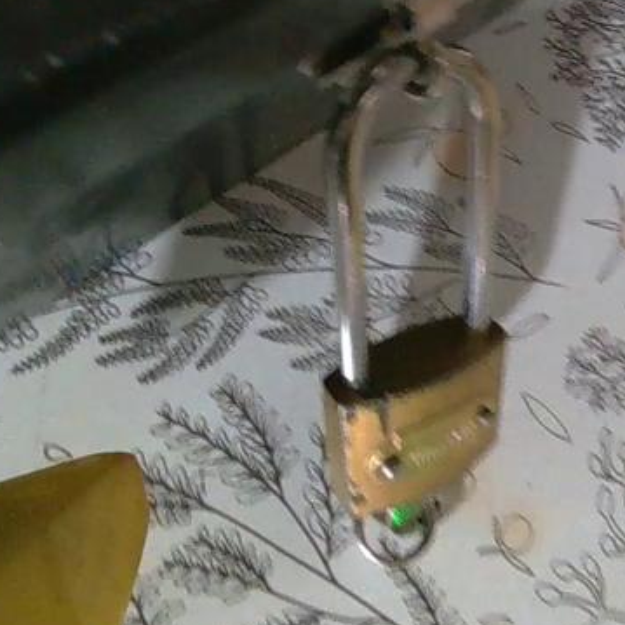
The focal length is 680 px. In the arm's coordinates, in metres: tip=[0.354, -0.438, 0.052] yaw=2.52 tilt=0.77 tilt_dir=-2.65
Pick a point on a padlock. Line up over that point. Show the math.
Padlock: pixel (415, 397)
Where the gripper would land: (393, 475)
Offset right in the picture ≈ 0.000 m
Offset up in the picture ≈ 0.011 m
Picture right, in the arm's axes = (cos(yaw), sin(yaw)) = (cos(2.52), sin(2.52)) = (-0.813, 0.582)
Picture up, in the arm's axes = (-sin(yaw), cos(yaw)) = (-0.582, -0.813)
Move = offset right * picture right + offset up * picture up = 0.000 * (-0.813, 0.582) + 0.011 * (-0.582, -0.813) = (-0.006, -0.009) m
Goal = tip + move = (0.354, -0.438) + (-0.006, -0.009) = (0.348, -0.447) m
Distance to move = sqrt((-0.006)^2 + (-0.009)^2) = 0.011 m
Lined up before moving (within 0.02 m)? 0.011 < 0.02, so yes
